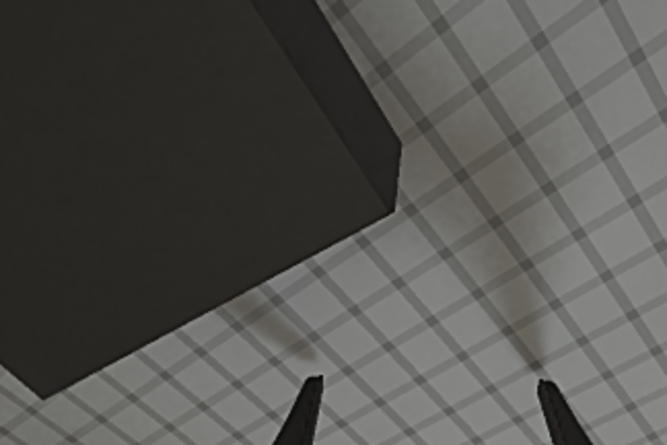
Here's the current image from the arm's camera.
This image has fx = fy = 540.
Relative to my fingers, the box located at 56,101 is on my left.
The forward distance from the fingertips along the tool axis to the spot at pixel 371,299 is 0.006 m.
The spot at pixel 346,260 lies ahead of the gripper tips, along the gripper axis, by 0.007 m.
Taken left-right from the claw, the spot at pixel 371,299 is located 0.017 m to the left.
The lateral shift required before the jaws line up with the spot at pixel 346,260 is 0.024 m to the left.
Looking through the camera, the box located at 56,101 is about 0.086 m away.
